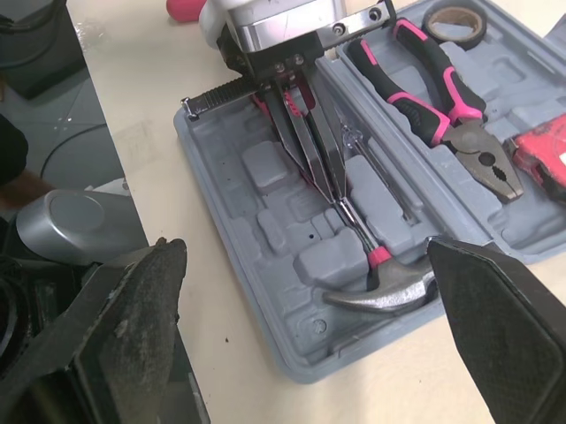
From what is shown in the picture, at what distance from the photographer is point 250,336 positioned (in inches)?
7.65

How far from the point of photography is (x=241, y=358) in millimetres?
190

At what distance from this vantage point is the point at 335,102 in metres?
0.25

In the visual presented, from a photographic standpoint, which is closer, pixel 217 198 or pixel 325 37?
pixel 325 37

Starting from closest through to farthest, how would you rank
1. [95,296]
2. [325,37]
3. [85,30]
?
[95,296]
[325,37]
[85,30]

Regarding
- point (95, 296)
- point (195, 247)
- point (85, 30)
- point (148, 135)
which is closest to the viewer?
point (95, 296)

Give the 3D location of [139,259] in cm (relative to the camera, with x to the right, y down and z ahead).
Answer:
(-3.1, 1.0, 7.5)

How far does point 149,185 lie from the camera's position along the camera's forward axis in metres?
0.25

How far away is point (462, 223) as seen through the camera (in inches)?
7.60

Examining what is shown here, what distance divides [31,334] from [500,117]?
0.41 metres

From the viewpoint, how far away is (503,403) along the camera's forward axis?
0.223 ft

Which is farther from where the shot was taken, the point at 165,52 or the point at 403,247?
the point at 165,52

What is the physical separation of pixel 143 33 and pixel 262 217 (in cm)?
23.9

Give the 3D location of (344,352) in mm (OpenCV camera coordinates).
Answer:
(31, 71, 175)

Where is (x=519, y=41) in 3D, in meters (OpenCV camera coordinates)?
(0.170, -0.124, 0.247)

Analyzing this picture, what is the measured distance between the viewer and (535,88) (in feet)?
0.77

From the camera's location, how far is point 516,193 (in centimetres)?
20.4

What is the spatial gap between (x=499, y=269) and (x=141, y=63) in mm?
326

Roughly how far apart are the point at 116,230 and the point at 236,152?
23.9 centimetres

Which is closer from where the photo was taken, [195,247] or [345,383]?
[345,383]

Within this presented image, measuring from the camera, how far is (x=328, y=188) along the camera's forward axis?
0.686 ft

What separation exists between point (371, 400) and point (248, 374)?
6.5 cm
